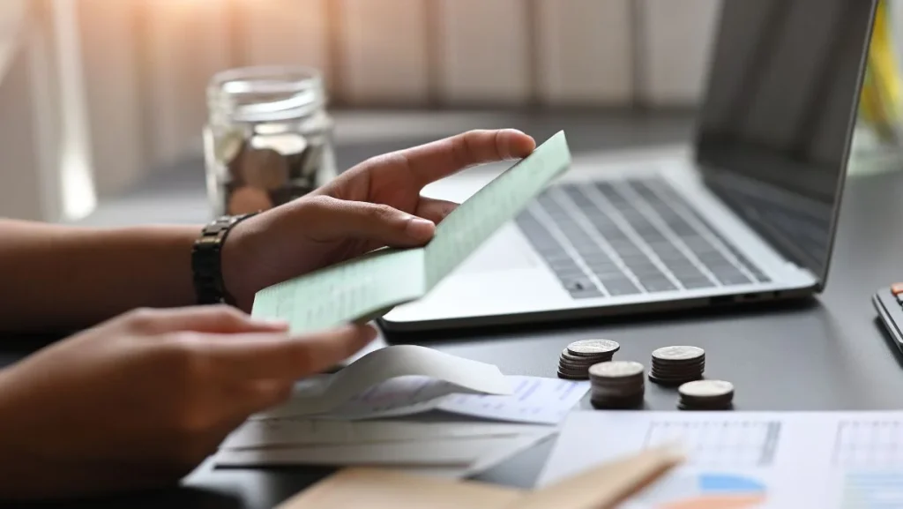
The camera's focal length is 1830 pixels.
In this image, is the coin jar @ (x=266, y=137) narrower than 0.04 metres?
(a) Yes
(b) No
Answer: b
Give an estimate of the distance between the wristwatch @ (x=212, y=259) and the coin jar @ (x=266, y=137).
(a) 0.22 metres
(b) 0.06 metres
(c) 0.11 metres
(d) 0.44 metres
Answer: a
